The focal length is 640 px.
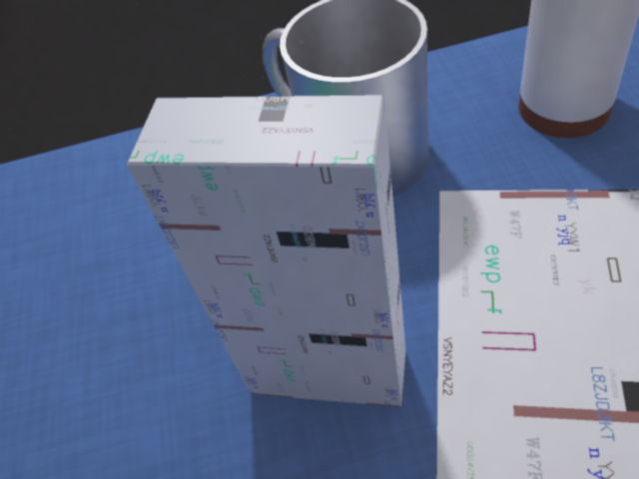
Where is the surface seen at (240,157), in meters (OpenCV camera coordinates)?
(-0.026, -0.027, 0.213)

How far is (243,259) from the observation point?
0.256 meters

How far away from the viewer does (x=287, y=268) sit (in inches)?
10.11

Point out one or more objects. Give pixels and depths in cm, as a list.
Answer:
- mug (359, 52): 44.6 cm

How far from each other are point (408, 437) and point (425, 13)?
1.713 metres

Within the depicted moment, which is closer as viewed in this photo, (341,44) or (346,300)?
(346,300)

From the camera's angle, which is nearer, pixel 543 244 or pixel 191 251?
pixel 191 251

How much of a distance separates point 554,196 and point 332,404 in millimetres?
201

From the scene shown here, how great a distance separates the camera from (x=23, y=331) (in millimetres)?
417

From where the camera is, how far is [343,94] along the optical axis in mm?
369

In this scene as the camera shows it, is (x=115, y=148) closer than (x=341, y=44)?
No

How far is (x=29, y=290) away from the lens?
438mm

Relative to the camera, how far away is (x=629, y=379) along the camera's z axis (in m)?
0.340

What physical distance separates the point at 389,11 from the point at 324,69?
0.202ft

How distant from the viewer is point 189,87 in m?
1.802

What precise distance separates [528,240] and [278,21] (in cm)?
168.9

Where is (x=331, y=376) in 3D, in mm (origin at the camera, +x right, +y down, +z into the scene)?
(6, 71, 331)

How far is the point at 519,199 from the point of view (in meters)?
0.424
